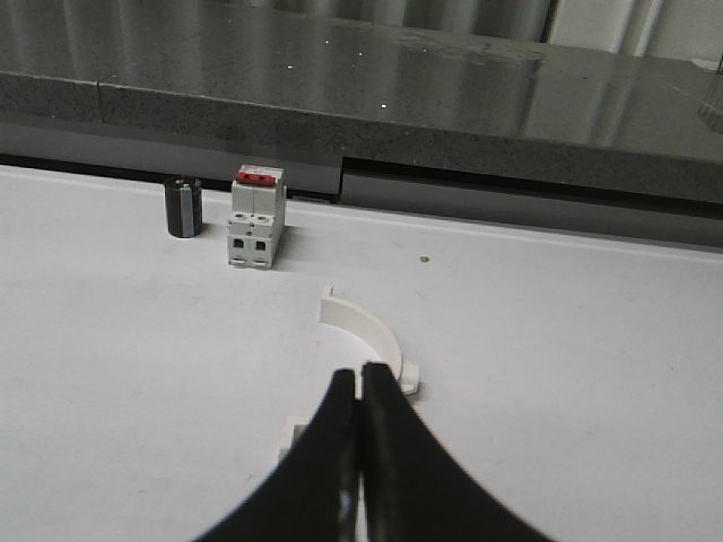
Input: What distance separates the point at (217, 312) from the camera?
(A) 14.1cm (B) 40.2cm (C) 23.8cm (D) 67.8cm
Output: (B) 40.2cm
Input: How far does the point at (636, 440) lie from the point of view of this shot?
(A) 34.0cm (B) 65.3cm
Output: (A) 34.0cm
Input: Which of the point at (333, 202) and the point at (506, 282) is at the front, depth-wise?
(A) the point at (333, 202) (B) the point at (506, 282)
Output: (B) the point at (506, 282)
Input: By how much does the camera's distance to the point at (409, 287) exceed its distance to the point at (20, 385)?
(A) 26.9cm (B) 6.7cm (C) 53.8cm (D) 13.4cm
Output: (D) 13.4cm
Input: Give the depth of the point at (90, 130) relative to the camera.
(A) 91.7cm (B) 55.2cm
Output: (B) 55.2cm
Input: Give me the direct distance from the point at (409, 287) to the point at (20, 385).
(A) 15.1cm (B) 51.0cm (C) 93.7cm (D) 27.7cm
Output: (D) 27.7cm
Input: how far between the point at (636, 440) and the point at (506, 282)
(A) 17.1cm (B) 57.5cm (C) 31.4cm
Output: (A) 17.1cm
